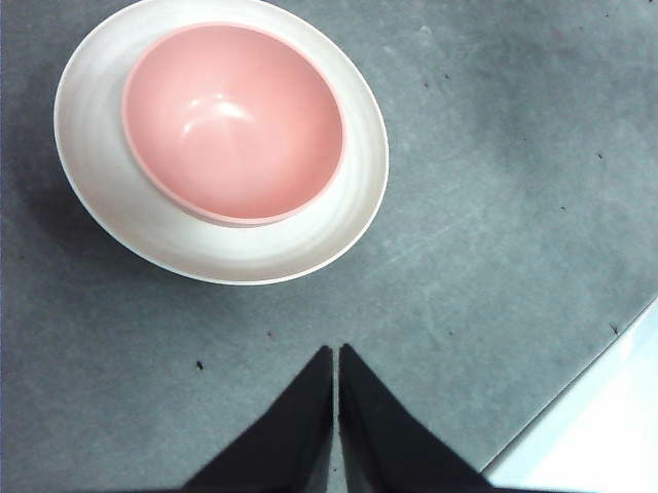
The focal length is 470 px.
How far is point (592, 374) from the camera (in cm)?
35.9
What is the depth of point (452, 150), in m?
0.377
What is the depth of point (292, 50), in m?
0.286
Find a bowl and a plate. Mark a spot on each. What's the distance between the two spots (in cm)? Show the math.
Bowl: pixel (233, 120), depth ≈ 30.6 cm
Plate: pixel (309, 241), depth ≈ 26.8 cm
Offset across the image ≈ 9.5 cm
Depth offset = 30.6 − 26.8 = 3.8 cm
Straight-line distance = √(offset across the image² + depth offset²) = √(9.5² + 3.8²) = 10.2 cm
